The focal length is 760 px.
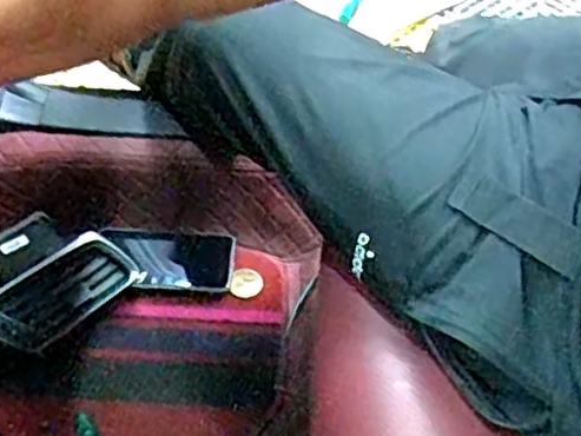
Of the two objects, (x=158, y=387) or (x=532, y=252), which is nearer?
(x=532, y=252)

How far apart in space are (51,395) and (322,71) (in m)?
0.440

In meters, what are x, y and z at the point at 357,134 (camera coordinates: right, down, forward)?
(0.050, -0.062, 0.572)

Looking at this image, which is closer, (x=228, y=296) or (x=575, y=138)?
(x=575, y=138)

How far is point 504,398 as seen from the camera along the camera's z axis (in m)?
0.514

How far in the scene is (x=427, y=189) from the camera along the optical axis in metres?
0.543

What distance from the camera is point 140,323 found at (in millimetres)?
855

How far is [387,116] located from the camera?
0.573m

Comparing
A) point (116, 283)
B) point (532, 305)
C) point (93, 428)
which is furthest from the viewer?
point (116, 283)

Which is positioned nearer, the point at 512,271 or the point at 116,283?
the point at 512,271

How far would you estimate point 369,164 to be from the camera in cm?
56.4

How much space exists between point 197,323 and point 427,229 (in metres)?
0.395

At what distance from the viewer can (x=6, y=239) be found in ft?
2.768

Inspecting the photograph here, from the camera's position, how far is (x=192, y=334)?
85.0 cm

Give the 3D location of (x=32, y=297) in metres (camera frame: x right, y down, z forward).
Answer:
(-0.269, 0.083, 0.796)

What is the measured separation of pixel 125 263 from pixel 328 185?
343mm

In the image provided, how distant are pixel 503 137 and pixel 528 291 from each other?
12.5 centimetres

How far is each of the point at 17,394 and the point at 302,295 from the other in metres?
0.326

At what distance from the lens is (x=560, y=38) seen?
0.690 m

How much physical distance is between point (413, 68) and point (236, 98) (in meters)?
0.140

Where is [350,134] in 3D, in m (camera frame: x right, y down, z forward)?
(0.045, -0.062, 0.573)

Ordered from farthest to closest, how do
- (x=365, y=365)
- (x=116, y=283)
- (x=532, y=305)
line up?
1. (x=116, y=283)
2. (x=365, y=365)
3. (x=532, y=305)

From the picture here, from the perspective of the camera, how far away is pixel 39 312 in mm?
798
